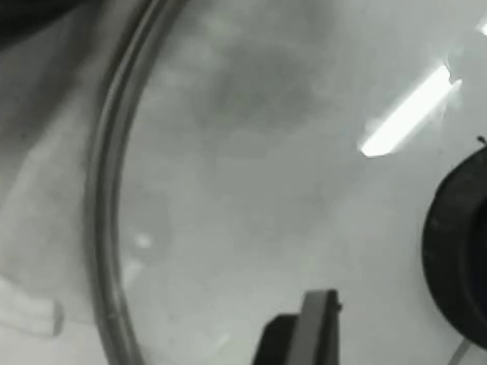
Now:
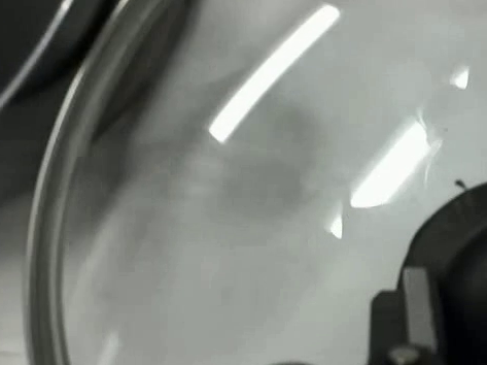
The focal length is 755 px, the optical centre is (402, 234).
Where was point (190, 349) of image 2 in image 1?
[158, 280]
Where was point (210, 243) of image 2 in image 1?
[194, 153]
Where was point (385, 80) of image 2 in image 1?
out of view
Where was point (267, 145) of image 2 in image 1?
[276, 38]
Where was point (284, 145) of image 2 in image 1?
[297, 41]
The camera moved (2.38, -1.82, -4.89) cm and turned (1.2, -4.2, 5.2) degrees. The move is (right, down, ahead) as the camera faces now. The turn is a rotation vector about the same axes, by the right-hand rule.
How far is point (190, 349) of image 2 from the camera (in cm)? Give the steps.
In image 1: (158, 280)
Lens distortion: small
With the camera's turn undone = (158, 280) rotated by (-1.2, 4.2, -5.2) degrees = (223, 314)
Parallax in y = 314 − 349 = -35 px
Pixels from centre = 314 − 234 = 80 px
Depth = (focal length × move down − pixels from centre × move ahead) ÷ parallax = (755 × (-1.82) − 80 × (-4.89)) ÷ (-35) = (-1374.1 − (-391.2)) ÷ (-35) = -982.9 ÷ (-35) = 28.1 cm
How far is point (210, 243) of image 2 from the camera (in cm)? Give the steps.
In image 1: (194, 153)
Lens distortion: small
With the camera's turn undone = (194, 153) rotated by (-1.2, 4.2, -5.2) degrees = (247, 187)
Parallax in y = 187 − 243 = -56 px
Pixels from centre = 187 − 234 = -47 px
Depth = (focal length × move down − pixels from centre × move ahead) ÷ parallax = (755 × (-1.82) − (-47) × (-4.89)) ÷ (-56) = (-1374.1 − 229.83) ÷ (-56) = -1603.93 ÷ (-56) = 28.6 cm
